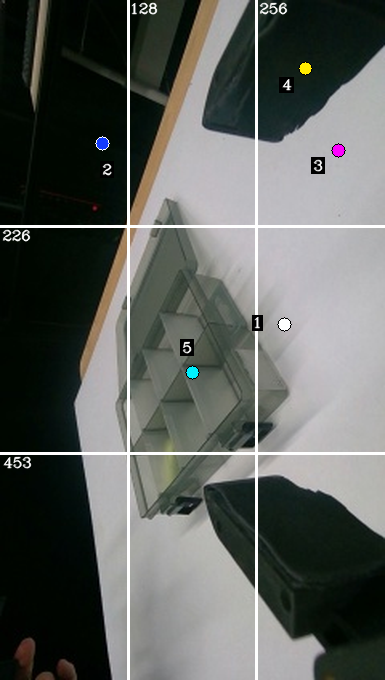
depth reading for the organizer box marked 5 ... 27 centimetres
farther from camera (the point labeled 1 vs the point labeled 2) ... the point labeled 2
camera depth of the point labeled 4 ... 7 centimetres
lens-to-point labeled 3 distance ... 21 centimetres
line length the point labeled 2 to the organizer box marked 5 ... 192 centimetres
